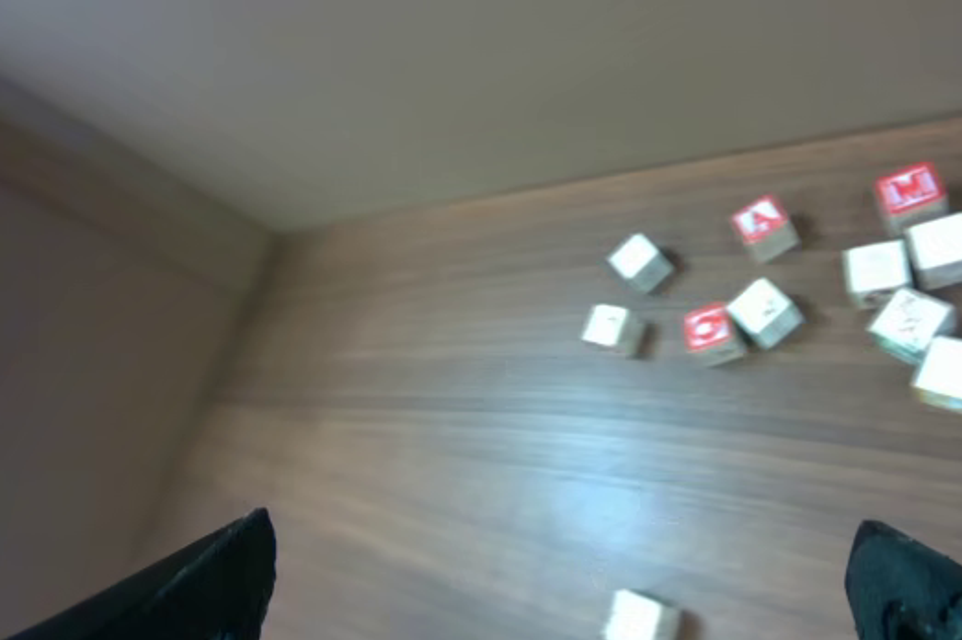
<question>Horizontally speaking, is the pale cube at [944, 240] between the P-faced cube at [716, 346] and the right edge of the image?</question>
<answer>Yes.</answer>
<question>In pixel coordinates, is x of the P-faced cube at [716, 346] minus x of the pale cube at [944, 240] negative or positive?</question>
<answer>Negative.</answer>
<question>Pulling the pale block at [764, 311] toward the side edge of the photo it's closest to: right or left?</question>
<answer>Right.</answer>
